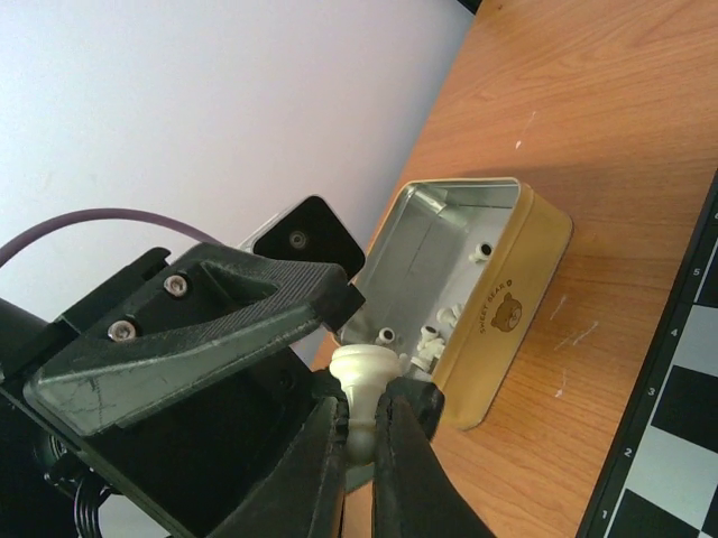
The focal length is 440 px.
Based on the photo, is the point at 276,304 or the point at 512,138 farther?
the point at 512,138

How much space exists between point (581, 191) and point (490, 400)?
170 millimetres

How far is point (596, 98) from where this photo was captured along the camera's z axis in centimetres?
35.5

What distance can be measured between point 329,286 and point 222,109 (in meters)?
0.56

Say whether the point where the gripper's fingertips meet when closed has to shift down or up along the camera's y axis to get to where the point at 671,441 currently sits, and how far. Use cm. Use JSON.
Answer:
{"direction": "down", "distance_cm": 4.7}

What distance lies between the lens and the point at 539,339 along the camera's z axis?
0.998 feet

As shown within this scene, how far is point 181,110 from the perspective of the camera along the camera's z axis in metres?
0.56

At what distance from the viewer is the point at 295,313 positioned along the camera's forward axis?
86 mm

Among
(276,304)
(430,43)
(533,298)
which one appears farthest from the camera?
(430,43)

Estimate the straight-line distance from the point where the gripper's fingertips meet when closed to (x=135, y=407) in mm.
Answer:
55

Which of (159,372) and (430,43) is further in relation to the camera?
(430,43)

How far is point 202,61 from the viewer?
22.17 inches

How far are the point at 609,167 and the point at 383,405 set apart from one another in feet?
1.00

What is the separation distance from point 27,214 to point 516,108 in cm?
56.4

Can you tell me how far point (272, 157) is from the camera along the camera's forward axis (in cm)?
60.9

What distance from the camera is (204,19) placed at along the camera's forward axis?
1.835 ft

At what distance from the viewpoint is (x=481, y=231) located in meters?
0.41

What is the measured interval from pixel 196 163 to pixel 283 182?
11.6cm

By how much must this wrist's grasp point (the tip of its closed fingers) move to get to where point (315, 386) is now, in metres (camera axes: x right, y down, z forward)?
(-0.018, 0.014, 0.075)

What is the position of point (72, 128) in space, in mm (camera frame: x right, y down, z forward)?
(-341, -165, 518)

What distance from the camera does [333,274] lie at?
0.308ft

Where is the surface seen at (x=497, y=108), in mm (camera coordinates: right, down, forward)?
(153, -175, 480)

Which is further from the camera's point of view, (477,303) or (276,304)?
(477,303)

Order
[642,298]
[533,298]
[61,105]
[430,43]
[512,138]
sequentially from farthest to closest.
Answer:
[430,43]
[61,105]
[512,138]
[533,298]
[642,298]

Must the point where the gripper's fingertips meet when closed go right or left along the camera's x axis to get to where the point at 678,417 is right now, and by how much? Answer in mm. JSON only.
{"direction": "right", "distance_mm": 145}

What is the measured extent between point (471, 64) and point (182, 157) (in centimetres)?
40.1

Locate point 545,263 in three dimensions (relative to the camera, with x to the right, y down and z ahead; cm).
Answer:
(13.3, -0.2, 31.1)
